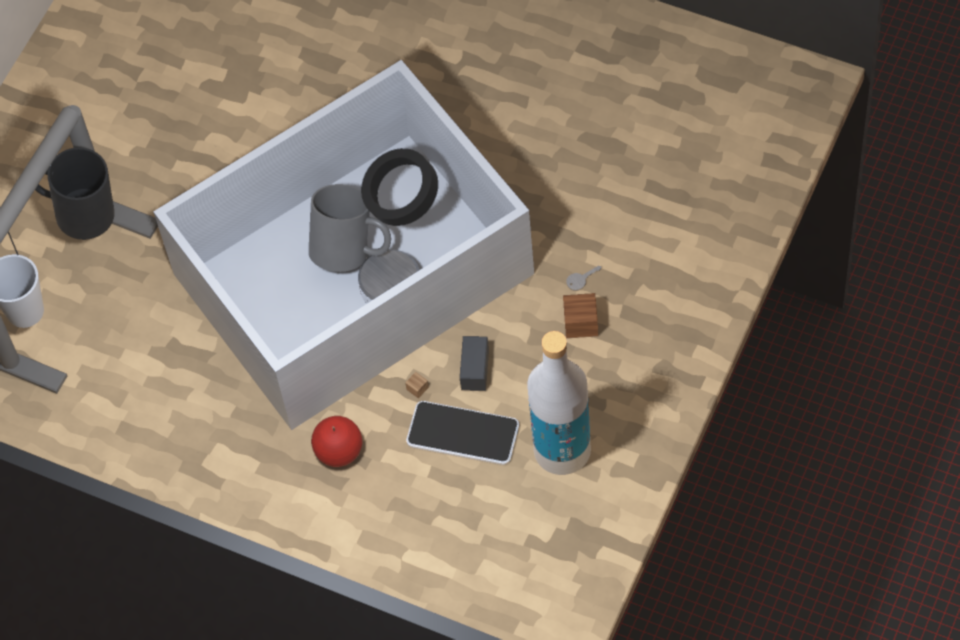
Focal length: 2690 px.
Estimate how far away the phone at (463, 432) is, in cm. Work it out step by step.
True size: about 14.1 cm
Opposite edges: (411, 422), (514, 442)
Size in pixels = sqrt((514 - 411)^2 + (442 - 422)^2) = 105 px
Depth = focal length * true size / size in pixels = 2690 * 14.1 / 105 = 361.2 cm
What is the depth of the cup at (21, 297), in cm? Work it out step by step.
True size: about 9.7 cm
Opposite edges: (21, 327), (22, 256)
Size in pixels = sqrt((22 - 21)^2 + (327 - 256)^2) = 71 px
Depth = focal length * true size / size in pixels = 2690 * 9.7 / 71 = 367.5 cm
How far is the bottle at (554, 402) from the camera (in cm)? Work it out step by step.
True size: about 7.3 cm
Opposite edges: (529, 405), (587, 400)
Size in pixels = sqrt((587 - 529)^2 + (405 - 400)^2) = 58 px
Depth = focal length * true size / size in pixels = 2690 * 7.3 / 58 = 338.6 cm
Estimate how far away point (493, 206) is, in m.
3.64
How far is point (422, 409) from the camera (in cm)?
360.0
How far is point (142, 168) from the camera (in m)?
3.82
